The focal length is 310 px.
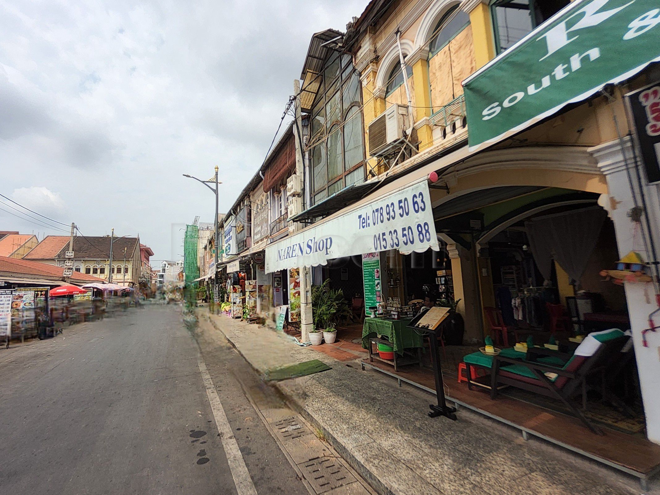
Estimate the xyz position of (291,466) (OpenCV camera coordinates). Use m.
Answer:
(-0.44, 2.38, 3.31)

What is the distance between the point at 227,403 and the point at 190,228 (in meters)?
37.2

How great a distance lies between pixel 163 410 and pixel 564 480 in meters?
5.06

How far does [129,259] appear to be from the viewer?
171 ft

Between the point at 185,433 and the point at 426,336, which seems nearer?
the point at 185,433

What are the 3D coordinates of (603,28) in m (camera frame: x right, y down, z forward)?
(2.33, -1.89, 2.85)

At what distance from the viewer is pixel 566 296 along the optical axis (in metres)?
9.07

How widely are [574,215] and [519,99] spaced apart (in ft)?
13.5

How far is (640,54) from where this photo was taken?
2535 millimetres

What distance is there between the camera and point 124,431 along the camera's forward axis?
13.0 ft

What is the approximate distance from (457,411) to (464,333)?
440 centimetres

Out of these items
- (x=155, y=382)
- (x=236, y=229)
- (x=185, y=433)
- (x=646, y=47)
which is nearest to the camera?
(x=646, y=47)

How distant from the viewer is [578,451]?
3.21 meters

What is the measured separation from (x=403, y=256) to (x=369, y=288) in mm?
2465

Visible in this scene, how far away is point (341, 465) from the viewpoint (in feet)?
11.0

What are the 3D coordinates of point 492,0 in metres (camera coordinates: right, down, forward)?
(2.73, -4.22, 5.50)

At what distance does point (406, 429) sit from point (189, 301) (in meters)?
31.3

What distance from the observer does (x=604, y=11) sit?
290 centimetres

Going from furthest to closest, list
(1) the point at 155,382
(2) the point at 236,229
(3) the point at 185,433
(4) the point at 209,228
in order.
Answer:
1. (4) the point at 209,228
2. (2) the point at 236,229
3. (1) the point at 155,382
4. (3) the point at 185,433

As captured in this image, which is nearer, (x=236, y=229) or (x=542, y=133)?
(x=542, y=133)

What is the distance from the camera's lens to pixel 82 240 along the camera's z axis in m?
48.1

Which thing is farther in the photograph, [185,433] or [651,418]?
[185,433]

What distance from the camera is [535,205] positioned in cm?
684
